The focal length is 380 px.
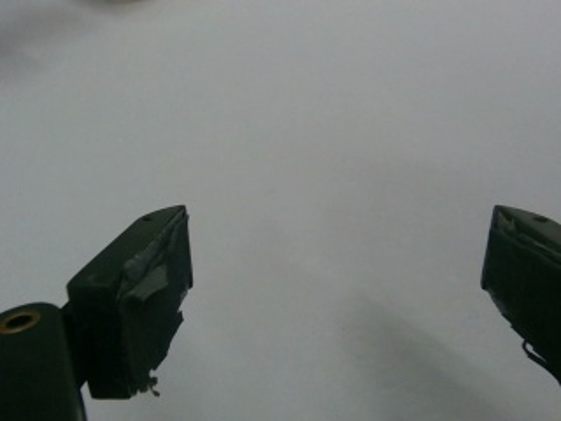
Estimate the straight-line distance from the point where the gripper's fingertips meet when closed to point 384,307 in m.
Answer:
0.049

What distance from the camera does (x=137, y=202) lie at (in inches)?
7.95

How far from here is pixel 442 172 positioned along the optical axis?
0.571 feet

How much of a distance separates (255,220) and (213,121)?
0.082 meters

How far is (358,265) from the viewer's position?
0.154 metres

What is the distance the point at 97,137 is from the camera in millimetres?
243

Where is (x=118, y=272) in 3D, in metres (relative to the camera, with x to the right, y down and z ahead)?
(-0.028, 0.011, 0.068)

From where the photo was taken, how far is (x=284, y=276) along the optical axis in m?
0.158

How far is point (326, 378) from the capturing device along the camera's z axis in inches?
5.17

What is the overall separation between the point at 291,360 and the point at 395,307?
4.3cm

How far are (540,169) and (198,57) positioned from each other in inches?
9.08

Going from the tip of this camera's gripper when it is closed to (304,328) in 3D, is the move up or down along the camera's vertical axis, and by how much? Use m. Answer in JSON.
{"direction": "down", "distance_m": 0.038}

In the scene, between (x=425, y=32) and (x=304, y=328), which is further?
(x=425, y=32)

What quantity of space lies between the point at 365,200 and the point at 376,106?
68 millimetres

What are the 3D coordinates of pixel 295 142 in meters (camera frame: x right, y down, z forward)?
(0.008, -0.036, 0.206)

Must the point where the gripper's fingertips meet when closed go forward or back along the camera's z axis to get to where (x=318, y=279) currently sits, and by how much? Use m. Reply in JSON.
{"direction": "forward", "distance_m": 0.043}

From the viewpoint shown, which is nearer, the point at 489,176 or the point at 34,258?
the point at 489,176

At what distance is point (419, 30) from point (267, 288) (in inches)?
8.03

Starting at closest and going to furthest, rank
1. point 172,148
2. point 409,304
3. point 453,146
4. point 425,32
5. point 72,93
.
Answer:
point 409,304
point 453,146
point 172,148
point 425,32
point 72,93

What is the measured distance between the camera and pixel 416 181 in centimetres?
17.4

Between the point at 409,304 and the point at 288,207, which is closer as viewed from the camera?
the point at 409,304

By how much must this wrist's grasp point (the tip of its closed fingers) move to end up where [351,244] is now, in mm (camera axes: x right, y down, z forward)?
(15, 8, 49)

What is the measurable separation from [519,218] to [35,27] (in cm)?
43.4

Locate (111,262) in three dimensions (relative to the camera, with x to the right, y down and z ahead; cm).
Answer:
(-3.1, 1.0, 7.2)

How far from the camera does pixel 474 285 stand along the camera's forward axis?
0.140 m

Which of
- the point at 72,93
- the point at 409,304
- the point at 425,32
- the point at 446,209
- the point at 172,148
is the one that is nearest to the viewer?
the point at 409,304

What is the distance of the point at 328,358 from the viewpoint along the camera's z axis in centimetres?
13.5
